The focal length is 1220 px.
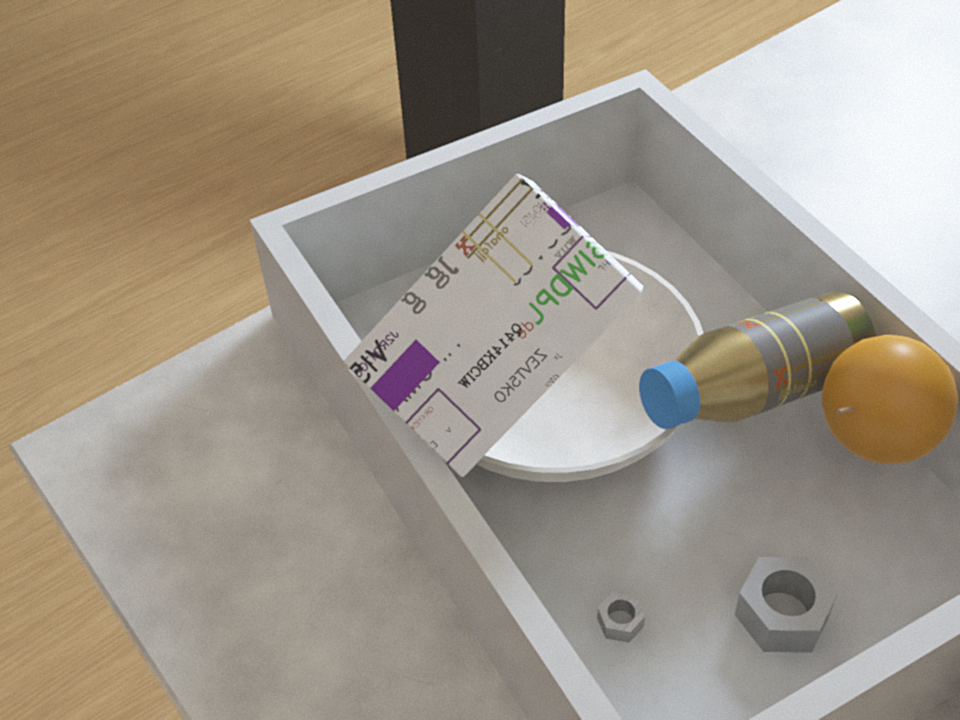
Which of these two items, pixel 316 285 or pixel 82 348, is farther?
pixel 82 348

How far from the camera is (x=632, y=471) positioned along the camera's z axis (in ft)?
2.075

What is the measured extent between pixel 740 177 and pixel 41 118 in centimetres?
183.0

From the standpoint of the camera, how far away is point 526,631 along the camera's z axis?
0.493 m

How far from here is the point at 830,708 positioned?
0.466 meters

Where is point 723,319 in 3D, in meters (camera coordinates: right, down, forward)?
(0.140, -0.023, 0.702)

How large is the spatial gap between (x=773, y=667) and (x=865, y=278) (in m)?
0.201

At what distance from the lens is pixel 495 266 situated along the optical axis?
1.747 feet

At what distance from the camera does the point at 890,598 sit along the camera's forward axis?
57.8 cm

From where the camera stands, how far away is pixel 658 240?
2.453 ft

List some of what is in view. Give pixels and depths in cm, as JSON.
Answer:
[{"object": "bottle", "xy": [755, 362], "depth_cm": 57.2}]

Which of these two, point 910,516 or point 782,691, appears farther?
point 910,516

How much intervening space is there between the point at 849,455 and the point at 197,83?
1868mm

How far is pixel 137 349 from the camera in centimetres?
182.1

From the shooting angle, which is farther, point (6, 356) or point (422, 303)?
point (6, 356)

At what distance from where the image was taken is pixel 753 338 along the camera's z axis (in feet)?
1.899

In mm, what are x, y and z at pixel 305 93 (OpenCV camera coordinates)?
(-319, -487, 2232)

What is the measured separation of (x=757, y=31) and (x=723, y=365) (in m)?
1.896
